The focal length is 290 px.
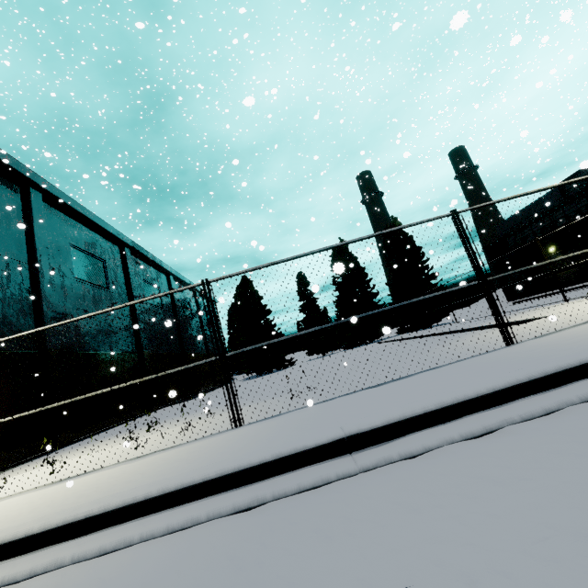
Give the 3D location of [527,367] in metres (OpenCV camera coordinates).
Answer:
(2.92, 0.92, 3.67)

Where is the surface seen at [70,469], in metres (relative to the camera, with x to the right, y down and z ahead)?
(-4.85, 3.82, 6.38)

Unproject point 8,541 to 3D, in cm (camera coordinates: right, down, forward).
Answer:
(-301, 261, 310)

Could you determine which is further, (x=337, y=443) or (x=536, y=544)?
(x=337, y=443)

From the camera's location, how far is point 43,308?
53.0 feet

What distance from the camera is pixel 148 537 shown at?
2740 millimetres

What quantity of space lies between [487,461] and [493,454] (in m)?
0.14

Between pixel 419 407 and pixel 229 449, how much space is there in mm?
2624

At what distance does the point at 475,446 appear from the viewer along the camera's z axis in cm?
271

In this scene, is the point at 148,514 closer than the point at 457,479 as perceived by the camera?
No

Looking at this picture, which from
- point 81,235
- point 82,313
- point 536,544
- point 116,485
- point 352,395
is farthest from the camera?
point 81,235

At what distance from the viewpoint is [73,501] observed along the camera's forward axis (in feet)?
12.6

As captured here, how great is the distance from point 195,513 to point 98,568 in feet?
2.70

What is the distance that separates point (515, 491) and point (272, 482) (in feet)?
6.94

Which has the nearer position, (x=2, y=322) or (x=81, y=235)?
(x=2, y=322)

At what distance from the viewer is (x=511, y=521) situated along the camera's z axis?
1.72 metres

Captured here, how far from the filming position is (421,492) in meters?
2.25

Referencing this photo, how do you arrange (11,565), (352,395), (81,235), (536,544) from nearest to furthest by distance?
1. (536,544)
2. (11,565)
3. (352,395)
4. (81,235)

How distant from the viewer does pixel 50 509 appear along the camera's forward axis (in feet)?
12.3

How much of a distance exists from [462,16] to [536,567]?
4.27 m

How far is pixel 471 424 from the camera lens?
3018mm

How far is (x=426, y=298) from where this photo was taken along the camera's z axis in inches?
237

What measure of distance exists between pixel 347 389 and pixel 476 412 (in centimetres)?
318
